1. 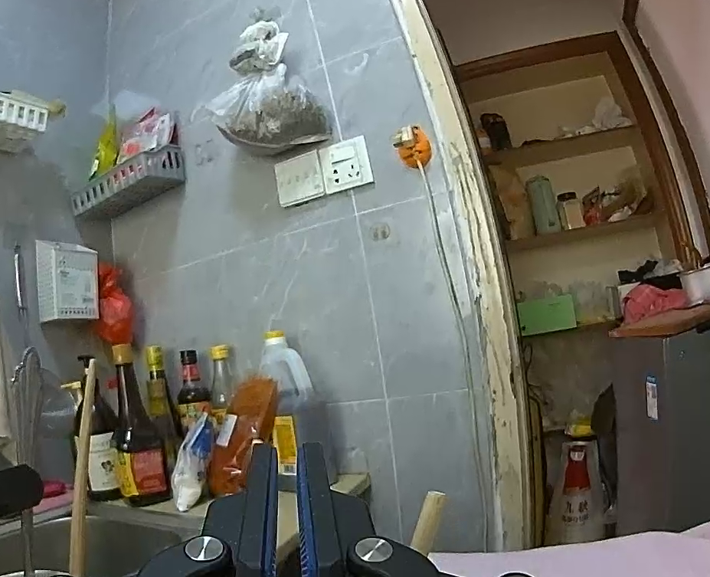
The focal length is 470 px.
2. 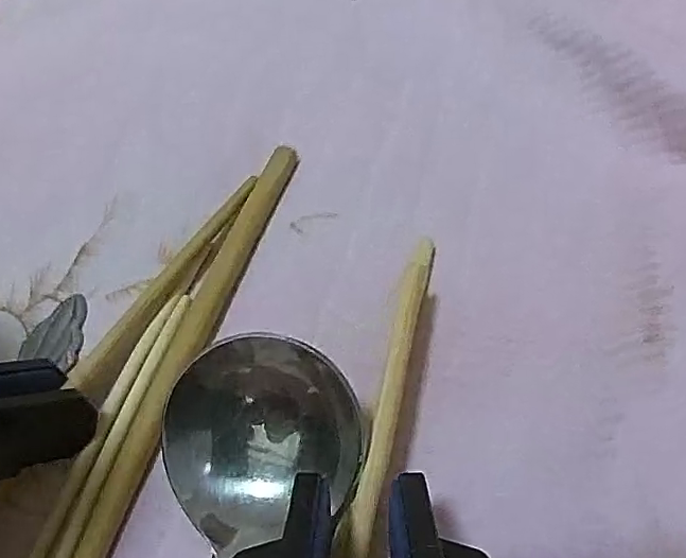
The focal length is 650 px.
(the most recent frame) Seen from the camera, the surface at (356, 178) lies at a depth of 198 mm.
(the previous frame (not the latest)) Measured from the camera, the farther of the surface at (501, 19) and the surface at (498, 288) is the surface at (501, 19).
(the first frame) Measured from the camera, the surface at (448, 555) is 376 mm away.
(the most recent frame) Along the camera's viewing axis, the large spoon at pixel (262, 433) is 124 mm out.
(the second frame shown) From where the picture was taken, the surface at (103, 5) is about 317 mm away.
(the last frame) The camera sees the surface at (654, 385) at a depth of 135 mm.
